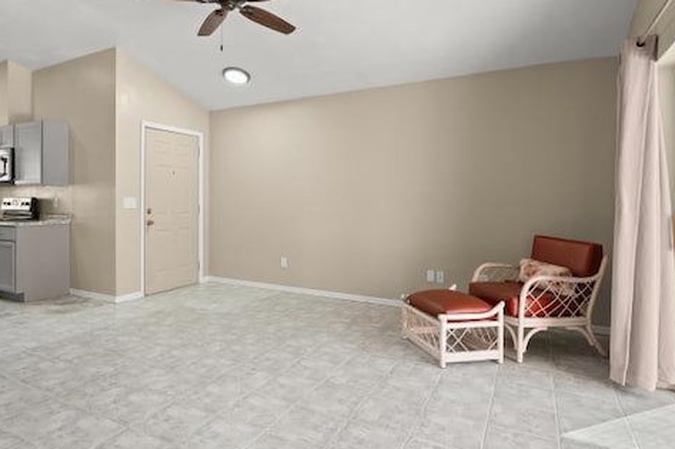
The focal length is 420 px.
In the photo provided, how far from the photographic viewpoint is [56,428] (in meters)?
2.13

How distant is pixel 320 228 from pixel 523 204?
2.28 meters

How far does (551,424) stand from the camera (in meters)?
2.52

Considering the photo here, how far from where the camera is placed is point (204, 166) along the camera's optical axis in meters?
5.97

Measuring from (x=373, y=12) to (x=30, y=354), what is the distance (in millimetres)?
3982

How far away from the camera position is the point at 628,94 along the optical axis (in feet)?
9.69

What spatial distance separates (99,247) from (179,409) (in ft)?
10.4

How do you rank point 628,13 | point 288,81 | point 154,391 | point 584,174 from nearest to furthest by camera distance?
point 154,391, point 628,13, point 584,174, point 288,81

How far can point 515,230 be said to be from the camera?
4487mm

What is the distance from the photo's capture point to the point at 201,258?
6.00 meters

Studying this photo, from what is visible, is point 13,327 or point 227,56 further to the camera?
point 227,56

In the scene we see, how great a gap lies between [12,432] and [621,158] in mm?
3985

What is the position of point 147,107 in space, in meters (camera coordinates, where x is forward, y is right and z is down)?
(5.00, -2.39, -1.47)

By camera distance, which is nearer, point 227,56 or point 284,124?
point 227,56

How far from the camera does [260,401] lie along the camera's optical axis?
2.58m

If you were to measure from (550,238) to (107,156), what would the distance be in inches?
185

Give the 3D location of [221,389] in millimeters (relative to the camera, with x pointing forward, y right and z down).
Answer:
(2700, -752, 1059)

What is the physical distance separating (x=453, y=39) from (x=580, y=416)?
124 inches

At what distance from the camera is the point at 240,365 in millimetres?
3108

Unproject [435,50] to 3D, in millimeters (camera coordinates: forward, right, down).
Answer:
(4187, 948, -1716)

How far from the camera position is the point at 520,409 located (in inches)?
105

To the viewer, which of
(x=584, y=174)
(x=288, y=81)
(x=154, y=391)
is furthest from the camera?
(x=288, y=81)

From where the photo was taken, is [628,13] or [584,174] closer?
[628,13]
